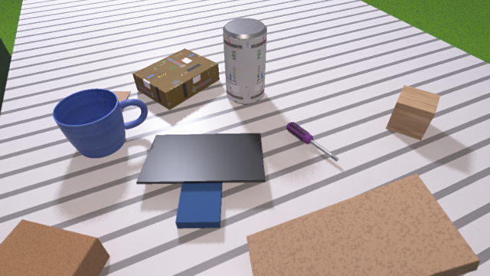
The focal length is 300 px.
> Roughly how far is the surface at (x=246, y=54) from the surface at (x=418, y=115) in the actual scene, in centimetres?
approx. 25.5 centimetres
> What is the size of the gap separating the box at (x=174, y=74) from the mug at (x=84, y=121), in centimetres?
approx. 4.5 centimetres
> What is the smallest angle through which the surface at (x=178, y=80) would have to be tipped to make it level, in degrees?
approx. 1 degree
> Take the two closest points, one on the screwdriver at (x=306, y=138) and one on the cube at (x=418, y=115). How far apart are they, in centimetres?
approx. 11.1 centimetres
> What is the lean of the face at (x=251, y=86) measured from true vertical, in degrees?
approx. 0 degrees
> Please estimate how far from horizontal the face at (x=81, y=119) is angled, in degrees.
approx. 82 degrees
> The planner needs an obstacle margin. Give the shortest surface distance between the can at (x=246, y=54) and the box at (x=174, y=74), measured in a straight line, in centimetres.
approx. 3.3 centimetres
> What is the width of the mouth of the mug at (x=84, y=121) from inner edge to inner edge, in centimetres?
approx. 7.8 centimetres
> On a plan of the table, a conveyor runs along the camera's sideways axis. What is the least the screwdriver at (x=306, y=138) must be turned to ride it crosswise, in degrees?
approx. 39 degrees
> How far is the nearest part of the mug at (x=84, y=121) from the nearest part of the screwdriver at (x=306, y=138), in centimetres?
approx. 20.5 centimetres
